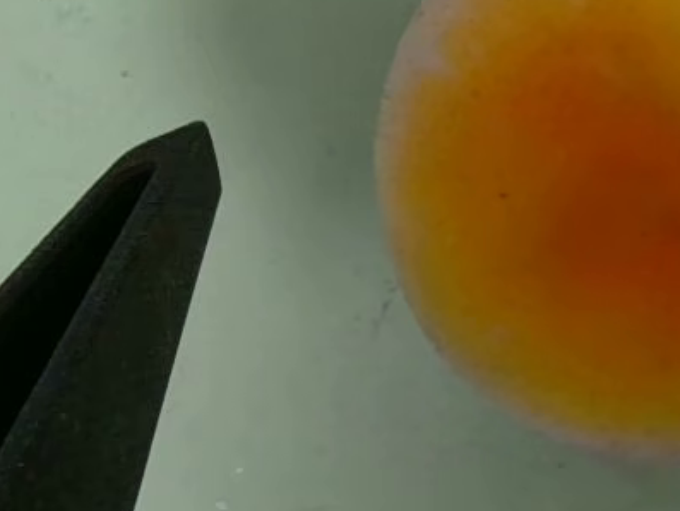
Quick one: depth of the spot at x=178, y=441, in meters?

0.176 meters

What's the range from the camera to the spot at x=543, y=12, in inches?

4.6 inches

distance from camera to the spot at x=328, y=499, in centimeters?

17.1 centimeters

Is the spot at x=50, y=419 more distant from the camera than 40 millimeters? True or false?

True

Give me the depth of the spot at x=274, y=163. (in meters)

0.161 meters

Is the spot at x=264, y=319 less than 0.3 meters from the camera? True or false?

True

